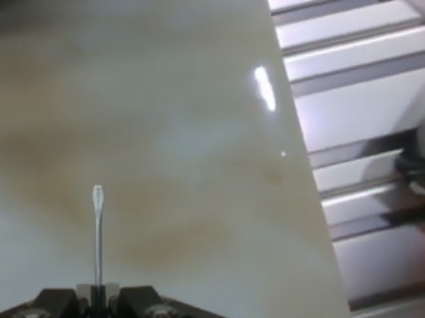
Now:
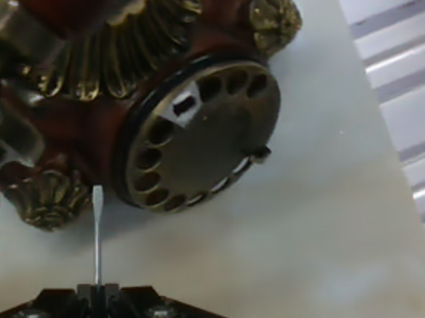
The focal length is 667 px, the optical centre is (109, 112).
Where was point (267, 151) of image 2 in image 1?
out of view
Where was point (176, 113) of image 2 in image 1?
out of view
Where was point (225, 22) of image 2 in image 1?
out of view
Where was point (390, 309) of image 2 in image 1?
[245, 177]
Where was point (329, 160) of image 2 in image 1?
[197, 5]
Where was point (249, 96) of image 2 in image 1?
out of view
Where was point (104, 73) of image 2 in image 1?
out of view
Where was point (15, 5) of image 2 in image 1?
out of view
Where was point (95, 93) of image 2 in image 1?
out of view
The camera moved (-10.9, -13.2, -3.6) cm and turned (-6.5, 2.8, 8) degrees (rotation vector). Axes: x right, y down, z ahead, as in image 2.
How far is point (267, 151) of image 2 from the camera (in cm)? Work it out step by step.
Match in image 1: out of view, so can't triangulate
Estimated depth ~ 31.9 cm
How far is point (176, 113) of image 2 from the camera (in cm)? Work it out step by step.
Match in image 1: out of view, so can't triangulate
Estimated depth ~ 27.2 cm
